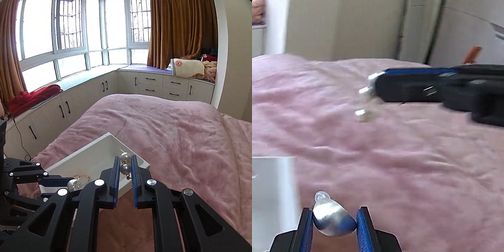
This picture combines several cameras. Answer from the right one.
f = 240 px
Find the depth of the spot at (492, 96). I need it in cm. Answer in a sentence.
The photo places the spot at (492, 96) at a depth of 8.7 cm.
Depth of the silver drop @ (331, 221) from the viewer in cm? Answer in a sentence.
Measured from the camera, the silver drop @ (331, 221) is 10.5 cm away.
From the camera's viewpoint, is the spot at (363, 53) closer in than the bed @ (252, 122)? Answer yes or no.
No.
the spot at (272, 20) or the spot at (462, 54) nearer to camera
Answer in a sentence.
Out of the spot at (272, 20) and the spot at (462, 54), closest to the camera is the spot at (272, 20).
